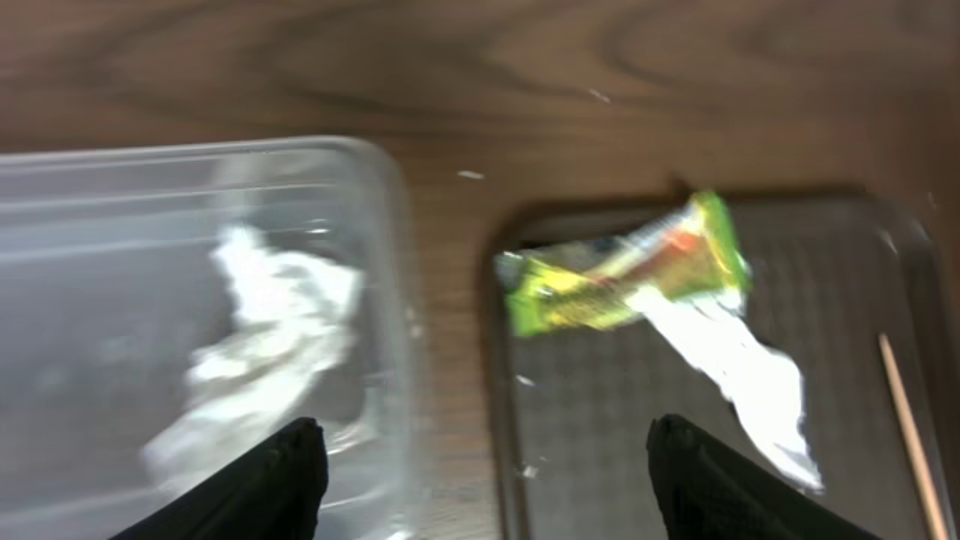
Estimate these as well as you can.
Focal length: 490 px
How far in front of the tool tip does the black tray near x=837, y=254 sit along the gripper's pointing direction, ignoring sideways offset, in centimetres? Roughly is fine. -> Around 22 cm forward.
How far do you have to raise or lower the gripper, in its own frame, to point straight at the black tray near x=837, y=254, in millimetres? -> It's 56 mm down in the gripper's frame.
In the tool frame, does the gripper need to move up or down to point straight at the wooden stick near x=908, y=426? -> You'd move down.
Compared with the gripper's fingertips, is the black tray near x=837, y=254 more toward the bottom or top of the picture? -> The black tray near x=837, y=254 is nearer the top of the picture than the gripper's fingertips.
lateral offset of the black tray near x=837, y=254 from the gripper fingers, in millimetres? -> Roughly 230 mm to the right.
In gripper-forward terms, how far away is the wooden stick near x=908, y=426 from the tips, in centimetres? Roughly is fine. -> It's 16 cm.
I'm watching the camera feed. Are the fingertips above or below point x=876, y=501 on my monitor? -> In the picture, the fingertips are above point x=876, y=501.
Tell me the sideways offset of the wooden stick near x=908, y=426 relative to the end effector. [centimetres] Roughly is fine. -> From here, 27 cm to the right.
